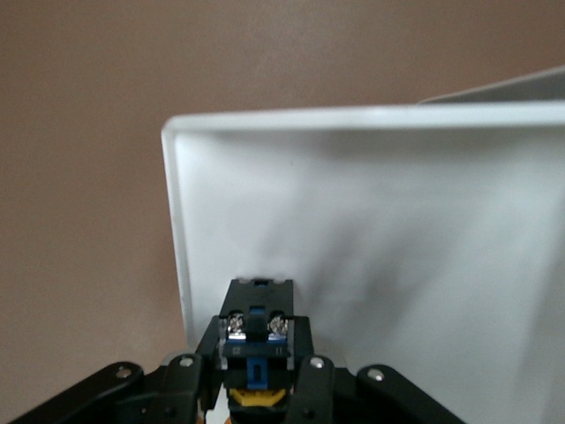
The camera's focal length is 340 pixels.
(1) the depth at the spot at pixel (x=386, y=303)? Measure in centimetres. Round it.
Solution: About 16 cm.
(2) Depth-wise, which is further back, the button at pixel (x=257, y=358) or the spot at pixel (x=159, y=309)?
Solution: The spot at pixel (x=159, y=309), I'd say.
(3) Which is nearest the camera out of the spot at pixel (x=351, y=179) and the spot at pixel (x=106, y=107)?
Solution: Looks like the spot at pixel (x=351, y=179).
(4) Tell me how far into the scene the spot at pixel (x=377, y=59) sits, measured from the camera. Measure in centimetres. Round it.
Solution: 33 cm from the camera.
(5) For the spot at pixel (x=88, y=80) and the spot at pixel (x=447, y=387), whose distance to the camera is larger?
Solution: The spot at pixel (x=88, y=80), I'd say.
